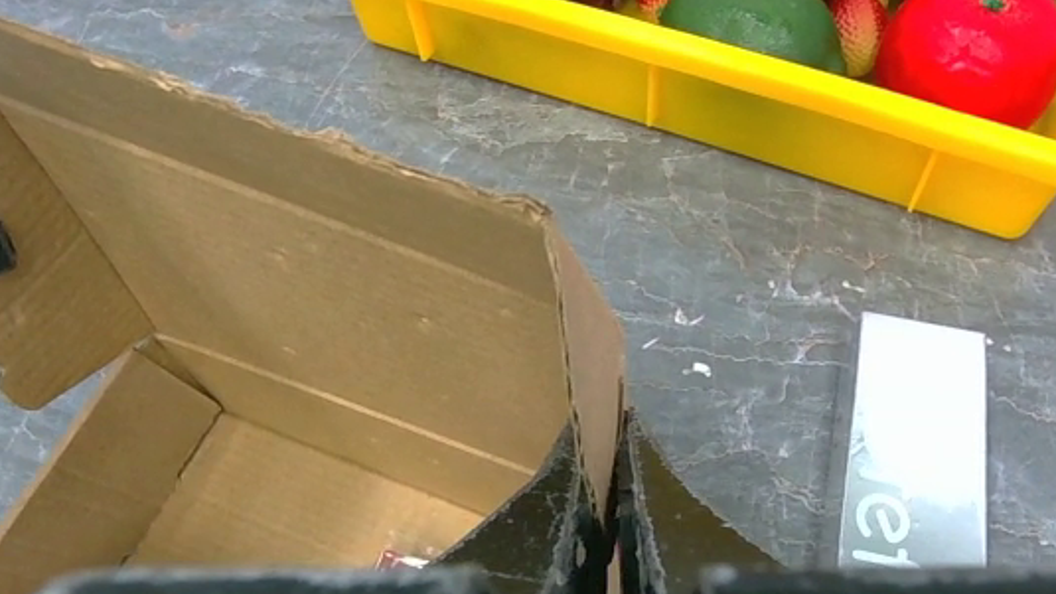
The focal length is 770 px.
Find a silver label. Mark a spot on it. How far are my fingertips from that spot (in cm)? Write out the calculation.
Where the fingertips would meet: pixel (604, 435), depth: about 14.9 cm
Silver label: pixel (916, 478), depth: about 24.1 cm
Forward = object depth - fingertip depth = 24.1 - 14.9 = 9.2 cm
Right of the fingertips: about 9.6 cm
Down from the fingertips: about 2.5 cm
Total distance = sqrt(forward^2 + right^2 + down^2) = sqrt(9.2^2 + 9.6^2 + 2.5^2) = 13.5 cm
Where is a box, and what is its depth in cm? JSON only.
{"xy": [354, 344], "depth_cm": 19.6}
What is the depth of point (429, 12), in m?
0.367
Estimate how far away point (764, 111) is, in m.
0.328
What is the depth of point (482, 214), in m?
0.135
